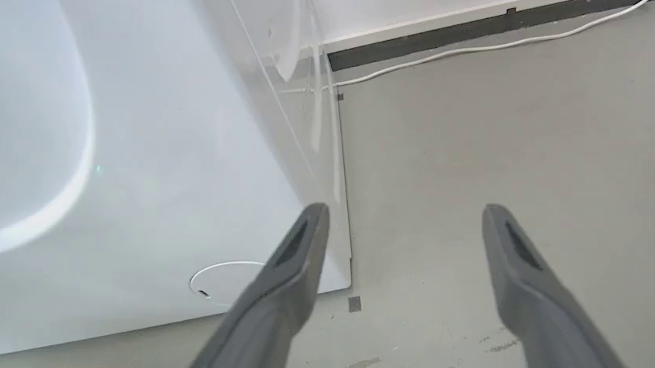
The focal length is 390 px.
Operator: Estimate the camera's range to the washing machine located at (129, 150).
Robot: It's 300 millimetres away.
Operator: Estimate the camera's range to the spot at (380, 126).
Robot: It's 710 millimetres away.
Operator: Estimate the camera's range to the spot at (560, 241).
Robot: It's 474 millimetres away.
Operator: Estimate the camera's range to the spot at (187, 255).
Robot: It's 408 millimetres away.
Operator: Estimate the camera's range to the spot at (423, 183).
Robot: It's 599 millimetres away.
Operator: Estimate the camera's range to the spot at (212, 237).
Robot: It's 386 millimetres away.
